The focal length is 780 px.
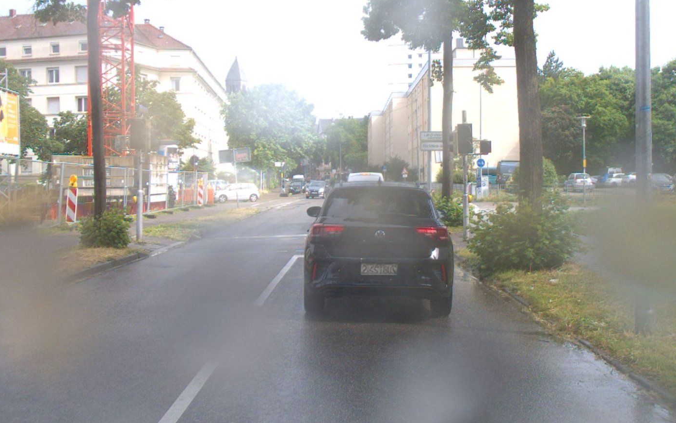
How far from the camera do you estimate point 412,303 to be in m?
8.62

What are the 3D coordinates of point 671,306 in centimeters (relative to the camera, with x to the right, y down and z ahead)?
(387, 105, 896)

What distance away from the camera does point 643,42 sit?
7.68 metres

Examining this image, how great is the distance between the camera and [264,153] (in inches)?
3092

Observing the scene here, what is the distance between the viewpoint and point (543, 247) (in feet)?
41.7

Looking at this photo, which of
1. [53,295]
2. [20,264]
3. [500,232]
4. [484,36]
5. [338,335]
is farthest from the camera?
[484,36]

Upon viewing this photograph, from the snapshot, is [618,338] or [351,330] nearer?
[618,338]

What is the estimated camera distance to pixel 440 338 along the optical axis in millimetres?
8569

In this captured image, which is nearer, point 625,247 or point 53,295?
point 53,295

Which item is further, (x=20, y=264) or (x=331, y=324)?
(x=20, y=264)

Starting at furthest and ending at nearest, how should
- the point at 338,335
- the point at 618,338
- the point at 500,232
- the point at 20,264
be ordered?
1. the point at 20,264
2. the point at 500,232
3. the point at 338,335
4. the point at 618,338

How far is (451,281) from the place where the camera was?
8692mm

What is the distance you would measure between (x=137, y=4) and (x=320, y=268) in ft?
35.2

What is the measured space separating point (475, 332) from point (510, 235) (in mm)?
4932

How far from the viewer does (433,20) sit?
23.8 meters

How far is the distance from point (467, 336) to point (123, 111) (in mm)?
47330

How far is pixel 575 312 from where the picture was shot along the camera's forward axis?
892cm

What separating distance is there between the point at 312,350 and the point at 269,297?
2166mm

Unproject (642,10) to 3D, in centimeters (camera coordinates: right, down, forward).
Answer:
(307, -193, 773)

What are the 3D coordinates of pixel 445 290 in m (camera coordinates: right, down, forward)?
(1.19, 0.83, 8.63)

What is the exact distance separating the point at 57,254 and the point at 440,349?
10.2m

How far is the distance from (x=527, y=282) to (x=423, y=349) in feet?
10.9

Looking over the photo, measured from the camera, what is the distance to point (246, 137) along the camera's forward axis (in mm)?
79613
